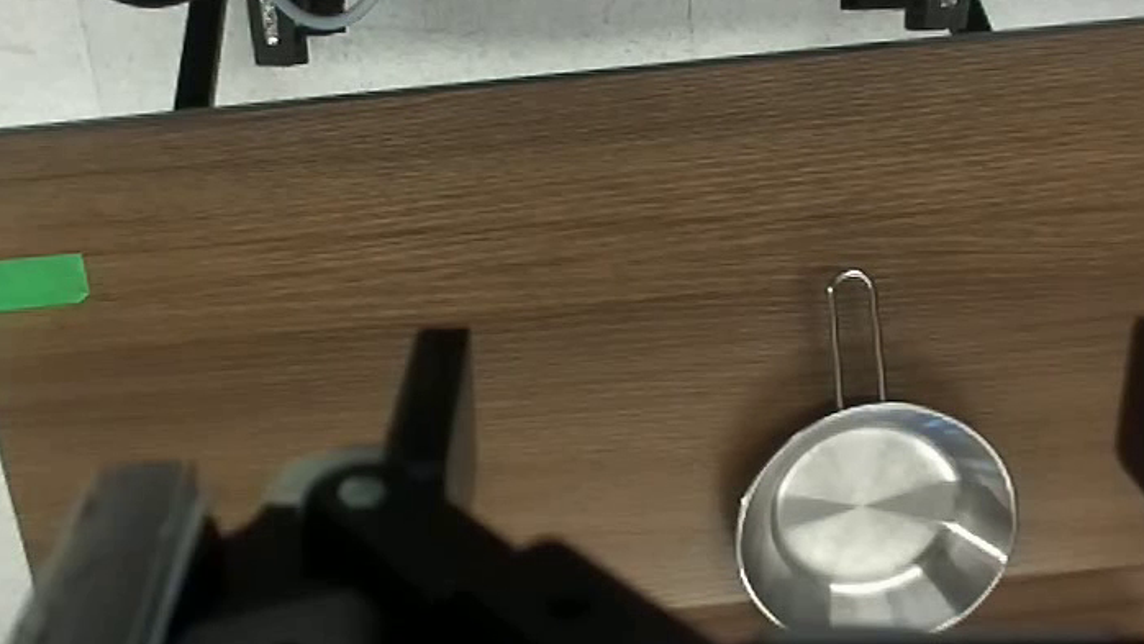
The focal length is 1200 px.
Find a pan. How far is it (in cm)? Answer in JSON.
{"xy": [876, 523], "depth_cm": 61.3}
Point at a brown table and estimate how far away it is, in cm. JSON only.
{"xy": [589, 187], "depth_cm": 54.9}
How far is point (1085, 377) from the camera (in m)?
0.594
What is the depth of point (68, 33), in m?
1.191
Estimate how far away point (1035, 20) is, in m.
1.231
